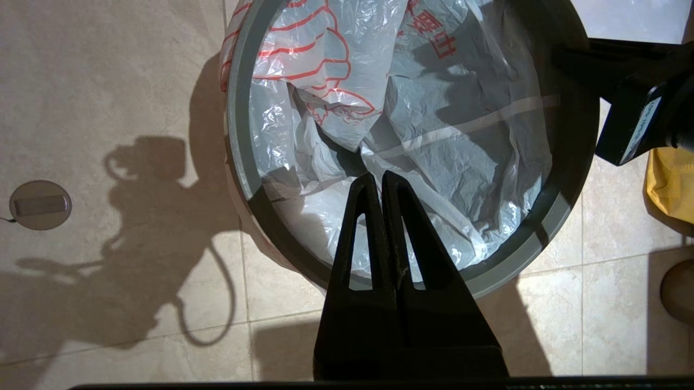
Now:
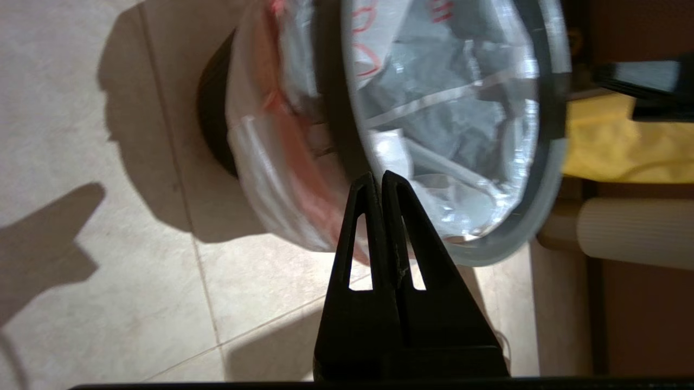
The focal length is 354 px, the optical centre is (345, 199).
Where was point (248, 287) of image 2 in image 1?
[281, 279]
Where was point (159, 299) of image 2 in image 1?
[207, 271]
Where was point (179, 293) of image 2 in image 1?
[223, 269]
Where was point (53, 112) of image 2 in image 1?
[156, 118]
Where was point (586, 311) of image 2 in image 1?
out of view
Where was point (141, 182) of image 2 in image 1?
[207, 175]
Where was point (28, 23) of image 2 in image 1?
[152, 54]
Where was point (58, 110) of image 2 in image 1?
[159, 116]
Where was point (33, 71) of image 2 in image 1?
[149, 87]
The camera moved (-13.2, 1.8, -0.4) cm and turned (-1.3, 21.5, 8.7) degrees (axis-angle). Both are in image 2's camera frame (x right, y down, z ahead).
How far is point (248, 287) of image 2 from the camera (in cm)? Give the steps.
In image 1: (281, 279)
Lens distortion: small
Without the rotation = (281, 279) rotated by (1.3, -21.5, -8.7) degrees = (143, 303)
Parallax in x = 143 − 248 = -105 px
Pixels from centre = 143 − 345 = -202 px
Depth = (focal length × move right − pixels from centre × move ahead) / parallax = (354 × (-13.2) − (-202) × (-0.4)) / (-105) = (-4672.8 − 80.8) / (-105) = -4753.6 / (-105) = 45.3 cm
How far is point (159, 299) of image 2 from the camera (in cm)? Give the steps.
In image 1: (207, 271)
Lens distortion: small
Without the rotation = (207, 271) rotated by (1.3, -21.5, -8.7) degrees = (37, 317)
Parallax in x = 37 − 159 = -122 px
Pixels from centre = 37 − 345 = -308 px
Depth = (focal length × move right − pixels from centre × move ahead) / parallax = (354 × (-13.2) − (-308) × (-0.4)) / (-122) = (-4672.8 − 123.2) / (-122) = -4796 / (-122) = 39.3 cm
